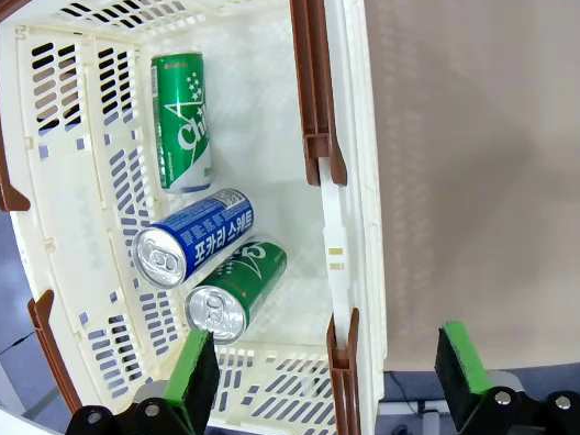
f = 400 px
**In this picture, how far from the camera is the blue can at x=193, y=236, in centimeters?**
29.6 centimeters

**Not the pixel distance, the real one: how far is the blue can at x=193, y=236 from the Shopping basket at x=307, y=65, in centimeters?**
18.6 centimeters

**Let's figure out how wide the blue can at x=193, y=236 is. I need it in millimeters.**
49 millimeters

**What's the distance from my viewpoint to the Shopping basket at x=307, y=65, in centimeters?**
15.4 centimeters

